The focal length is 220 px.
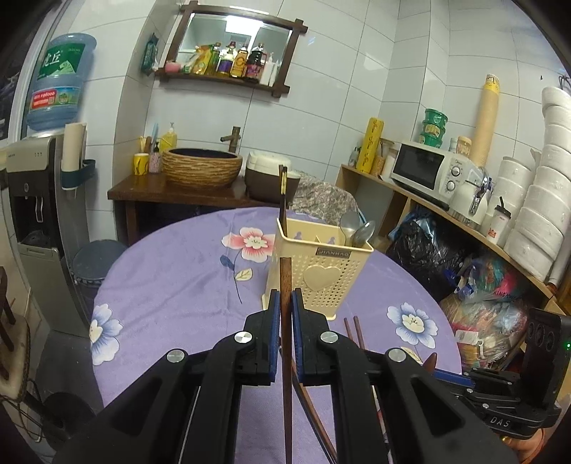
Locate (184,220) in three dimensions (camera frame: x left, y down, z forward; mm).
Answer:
(285, -53, 566)

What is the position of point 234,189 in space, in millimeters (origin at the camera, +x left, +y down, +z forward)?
(234, -226, 952)

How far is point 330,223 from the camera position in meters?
1.044

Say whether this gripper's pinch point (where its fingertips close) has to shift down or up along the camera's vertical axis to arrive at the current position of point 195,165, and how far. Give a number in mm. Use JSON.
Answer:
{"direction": "up", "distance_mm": 325}

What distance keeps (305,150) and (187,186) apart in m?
0.799

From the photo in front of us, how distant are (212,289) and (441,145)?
132.1cm

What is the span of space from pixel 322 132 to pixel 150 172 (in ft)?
3.457

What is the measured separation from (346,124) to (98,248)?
1.592m

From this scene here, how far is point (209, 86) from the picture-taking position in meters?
0.949

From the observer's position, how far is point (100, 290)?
271 mm

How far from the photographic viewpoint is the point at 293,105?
1.145 metres

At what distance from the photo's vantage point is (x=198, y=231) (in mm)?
538

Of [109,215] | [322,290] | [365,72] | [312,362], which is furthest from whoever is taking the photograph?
[365,72]

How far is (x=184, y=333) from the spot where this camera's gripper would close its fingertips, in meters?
0.229

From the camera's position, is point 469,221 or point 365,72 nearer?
point 469,221

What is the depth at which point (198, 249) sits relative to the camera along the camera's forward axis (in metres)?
0.467

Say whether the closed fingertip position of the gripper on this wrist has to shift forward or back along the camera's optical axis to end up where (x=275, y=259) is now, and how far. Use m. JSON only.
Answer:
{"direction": "forward", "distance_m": 0.183}

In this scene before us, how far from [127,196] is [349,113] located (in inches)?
54.28

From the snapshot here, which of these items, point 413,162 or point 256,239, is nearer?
point 256,239

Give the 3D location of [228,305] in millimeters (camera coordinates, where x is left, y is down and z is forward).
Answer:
(97, 112, 350)

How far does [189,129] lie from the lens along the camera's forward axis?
103.8 cm

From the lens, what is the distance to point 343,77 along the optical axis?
111.6 centimetres

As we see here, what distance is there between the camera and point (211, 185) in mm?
859

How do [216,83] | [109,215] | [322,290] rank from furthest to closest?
1. [216,83]
2. [109,215]
3. [322,290]

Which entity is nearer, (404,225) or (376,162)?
(404,225)

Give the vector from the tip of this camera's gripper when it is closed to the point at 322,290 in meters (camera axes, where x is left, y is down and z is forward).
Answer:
(-0.056, 0.044, 0.204)

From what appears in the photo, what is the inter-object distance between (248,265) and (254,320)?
37.8 cm
